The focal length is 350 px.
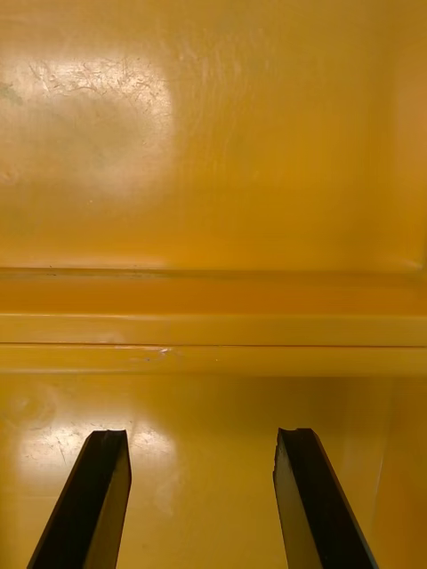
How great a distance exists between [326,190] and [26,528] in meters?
0.322

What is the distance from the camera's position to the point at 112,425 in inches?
9.50

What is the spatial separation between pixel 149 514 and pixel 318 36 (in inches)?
13.13

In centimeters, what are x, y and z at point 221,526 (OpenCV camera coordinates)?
(1.2, 19.2, 26.5)

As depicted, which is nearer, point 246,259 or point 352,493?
point 246,259

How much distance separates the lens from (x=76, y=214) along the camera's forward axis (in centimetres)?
20.7

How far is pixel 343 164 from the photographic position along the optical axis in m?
0.203

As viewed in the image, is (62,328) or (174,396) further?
(174,396)

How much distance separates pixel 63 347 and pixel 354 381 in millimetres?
188

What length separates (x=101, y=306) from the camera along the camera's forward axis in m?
0.164

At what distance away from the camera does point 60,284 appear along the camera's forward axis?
0.194 metres

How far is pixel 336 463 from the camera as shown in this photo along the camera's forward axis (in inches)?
9.95

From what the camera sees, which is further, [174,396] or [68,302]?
[174,396]

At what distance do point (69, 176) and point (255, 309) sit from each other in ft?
0.431

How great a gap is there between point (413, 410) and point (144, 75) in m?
0.259

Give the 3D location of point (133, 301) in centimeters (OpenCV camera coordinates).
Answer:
(-3.4, 1.3, 16.9)

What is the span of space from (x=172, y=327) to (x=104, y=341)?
3.1cm

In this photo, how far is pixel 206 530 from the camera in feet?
0.871

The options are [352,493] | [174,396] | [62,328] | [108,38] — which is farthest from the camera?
[352,493]

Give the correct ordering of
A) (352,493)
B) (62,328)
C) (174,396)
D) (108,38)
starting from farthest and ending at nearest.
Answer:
(352,493) > (174,396) > (108,38) > (62,328)

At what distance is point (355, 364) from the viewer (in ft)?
0.535

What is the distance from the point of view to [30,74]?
0.616 ft

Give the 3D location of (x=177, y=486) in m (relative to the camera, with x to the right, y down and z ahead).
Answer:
(-0.020, 0.155, 0.254)
